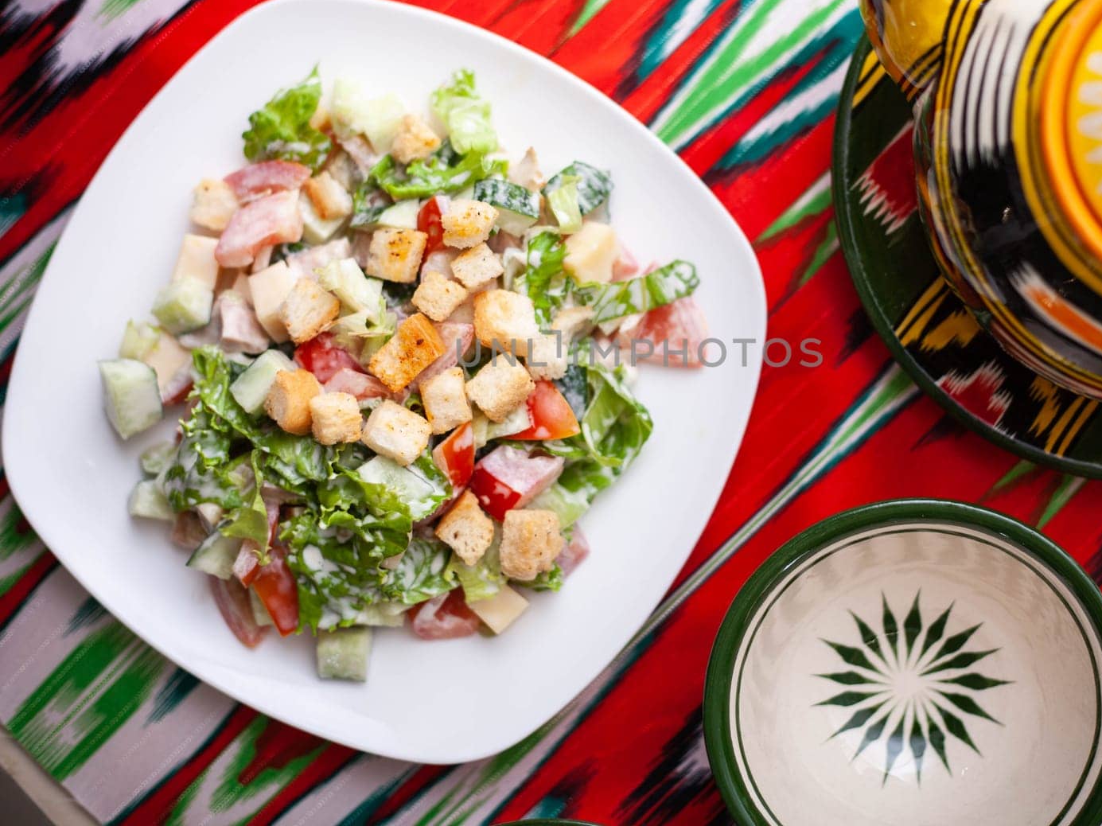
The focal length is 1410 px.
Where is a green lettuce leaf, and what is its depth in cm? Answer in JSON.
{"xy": [595, 439], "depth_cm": 43.9}
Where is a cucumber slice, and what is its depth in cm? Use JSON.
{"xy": [401, 484], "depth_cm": 42.1}
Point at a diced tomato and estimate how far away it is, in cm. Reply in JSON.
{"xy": [512, 479], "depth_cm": 42.9}
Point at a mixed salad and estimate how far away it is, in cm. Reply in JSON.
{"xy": [390, 372], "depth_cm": 42.2}
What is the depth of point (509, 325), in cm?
42.4
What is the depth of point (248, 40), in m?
0.443
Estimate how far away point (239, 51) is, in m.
0.443
